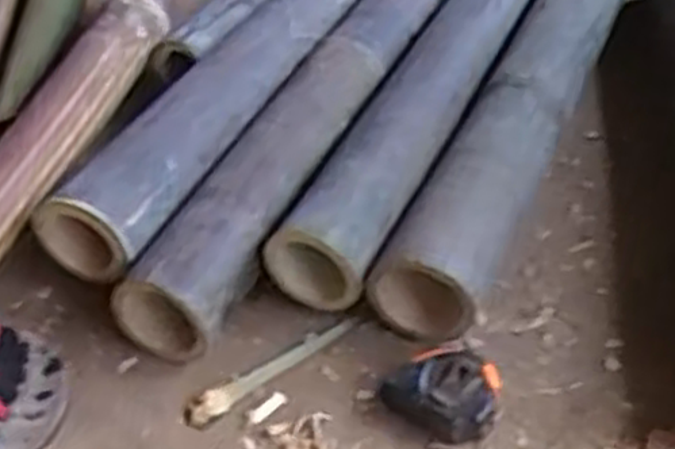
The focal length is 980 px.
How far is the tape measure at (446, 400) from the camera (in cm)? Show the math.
Edge pixels: (393, 369), (488, 433)
Physical span: about 7.9 cm
Span in the image = sqrt((488 - 393)^2 + (433 - 369)^2) = 115 px
Depth = focal length * physical span / span in the image = 980 * 7.9 / 115 = 67.3 cm
